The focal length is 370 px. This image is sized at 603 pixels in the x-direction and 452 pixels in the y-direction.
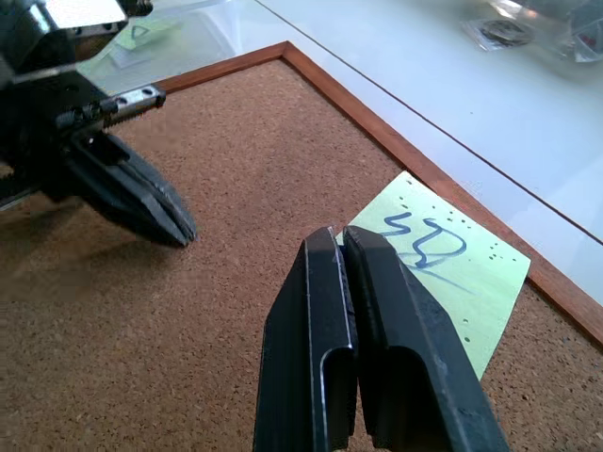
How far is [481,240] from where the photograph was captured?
0.689ft

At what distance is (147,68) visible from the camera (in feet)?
1.077

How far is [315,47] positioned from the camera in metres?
0.338

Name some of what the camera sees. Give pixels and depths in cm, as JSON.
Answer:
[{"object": "pale green note", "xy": [444, 255], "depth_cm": 20.5}]

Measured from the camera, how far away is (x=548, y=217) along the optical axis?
237 mm

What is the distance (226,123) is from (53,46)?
128mm

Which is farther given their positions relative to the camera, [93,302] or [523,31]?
[523,31]

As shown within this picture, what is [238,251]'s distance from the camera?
20.8cm

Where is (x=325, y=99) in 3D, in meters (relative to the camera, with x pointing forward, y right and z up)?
(0.292, 0.023, 0.100)

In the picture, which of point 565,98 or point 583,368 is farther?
point 565,98

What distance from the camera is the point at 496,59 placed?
0.348 m

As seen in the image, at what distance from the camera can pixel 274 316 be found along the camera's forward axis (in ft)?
0.228

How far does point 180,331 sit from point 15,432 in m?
0.076

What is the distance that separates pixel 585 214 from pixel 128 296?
283mm

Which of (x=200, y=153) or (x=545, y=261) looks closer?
(x=545, y=261)

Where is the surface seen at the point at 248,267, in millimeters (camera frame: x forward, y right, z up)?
(201, -26, -23)

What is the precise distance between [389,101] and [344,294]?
26.9cm

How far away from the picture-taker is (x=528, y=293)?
0.192 m
